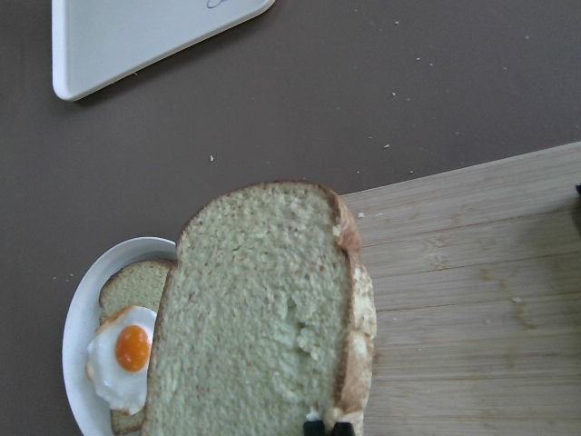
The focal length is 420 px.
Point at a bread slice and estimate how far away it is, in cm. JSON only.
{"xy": [264, 310], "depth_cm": 16.1}
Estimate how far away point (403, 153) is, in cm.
31.1
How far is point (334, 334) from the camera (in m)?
0.146
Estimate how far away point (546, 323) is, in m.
0.233
